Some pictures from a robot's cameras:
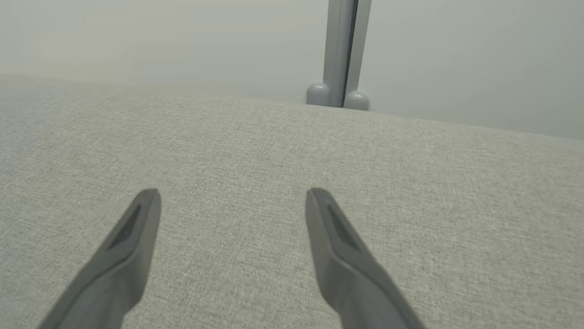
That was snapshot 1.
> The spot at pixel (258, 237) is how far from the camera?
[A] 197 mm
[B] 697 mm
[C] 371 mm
[A]
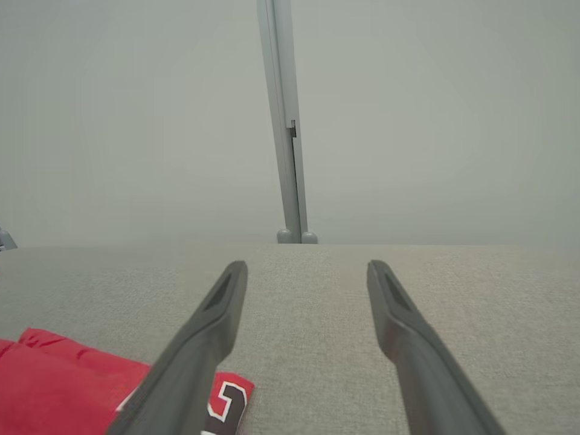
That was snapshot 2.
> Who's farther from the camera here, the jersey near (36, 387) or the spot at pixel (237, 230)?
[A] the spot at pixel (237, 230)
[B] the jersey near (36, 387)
[A]
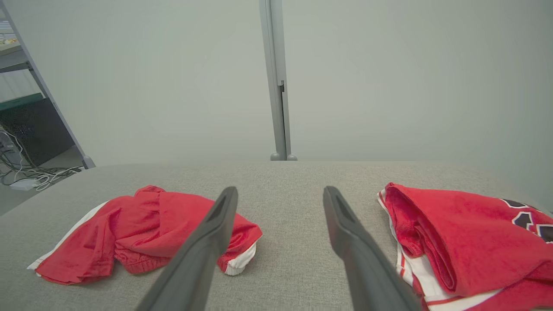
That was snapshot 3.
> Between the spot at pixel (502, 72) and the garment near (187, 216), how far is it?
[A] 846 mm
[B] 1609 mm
[A]
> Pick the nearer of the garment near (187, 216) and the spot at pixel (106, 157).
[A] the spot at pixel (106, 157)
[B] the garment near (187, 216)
[B]
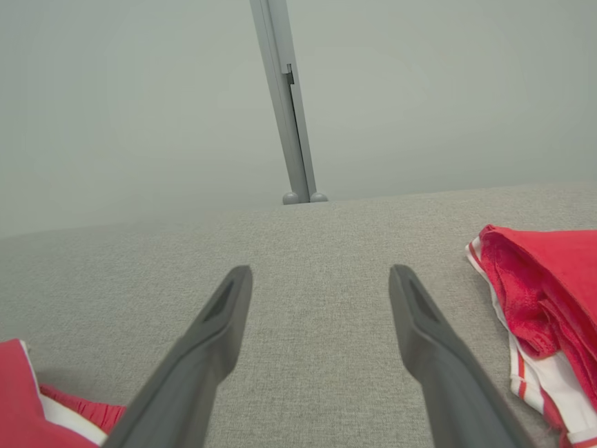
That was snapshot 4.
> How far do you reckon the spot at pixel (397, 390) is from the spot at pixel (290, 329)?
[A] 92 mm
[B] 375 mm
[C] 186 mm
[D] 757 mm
[A]
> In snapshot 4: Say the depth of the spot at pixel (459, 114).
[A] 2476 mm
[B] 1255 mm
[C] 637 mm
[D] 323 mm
[C]
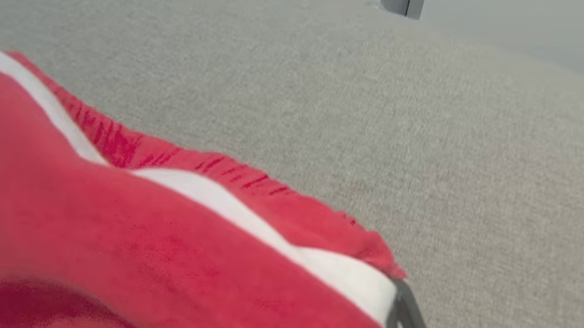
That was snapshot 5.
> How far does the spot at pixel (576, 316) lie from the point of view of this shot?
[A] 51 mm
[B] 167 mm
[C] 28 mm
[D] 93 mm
[B]
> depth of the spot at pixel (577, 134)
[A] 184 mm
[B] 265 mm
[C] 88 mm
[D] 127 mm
[B]
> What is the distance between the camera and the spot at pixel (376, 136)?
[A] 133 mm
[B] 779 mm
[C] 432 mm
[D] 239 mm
[D]
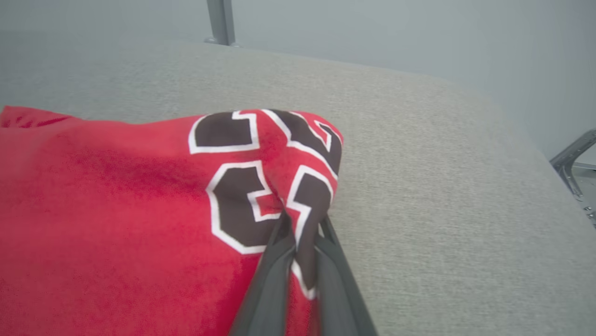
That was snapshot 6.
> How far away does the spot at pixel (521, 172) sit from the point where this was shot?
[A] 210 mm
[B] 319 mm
[A]
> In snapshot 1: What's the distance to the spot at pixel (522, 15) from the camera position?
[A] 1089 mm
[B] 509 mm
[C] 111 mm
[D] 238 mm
[B]
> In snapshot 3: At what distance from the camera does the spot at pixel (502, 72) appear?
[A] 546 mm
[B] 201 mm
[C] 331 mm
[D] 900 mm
[A]
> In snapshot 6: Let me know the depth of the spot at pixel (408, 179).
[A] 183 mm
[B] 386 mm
[A]
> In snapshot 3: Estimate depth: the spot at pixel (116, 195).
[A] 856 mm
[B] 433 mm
[B]
